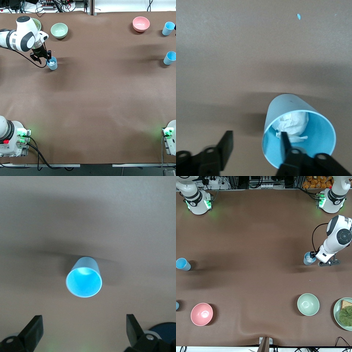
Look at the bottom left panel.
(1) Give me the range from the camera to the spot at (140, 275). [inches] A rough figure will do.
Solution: Around 15 in.
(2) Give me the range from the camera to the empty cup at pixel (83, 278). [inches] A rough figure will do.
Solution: Around 15 in.
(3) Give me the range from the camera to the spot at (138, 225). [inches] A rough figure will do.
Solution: Around 13 in.
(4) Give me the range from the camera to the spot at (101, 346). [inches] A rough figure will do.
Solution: Around 20 in.
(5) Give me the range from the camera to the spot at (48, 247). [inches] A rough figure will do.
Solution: Around 14 in.
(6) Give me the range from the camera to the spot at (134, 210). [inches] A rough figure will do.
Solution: Around 12 in.
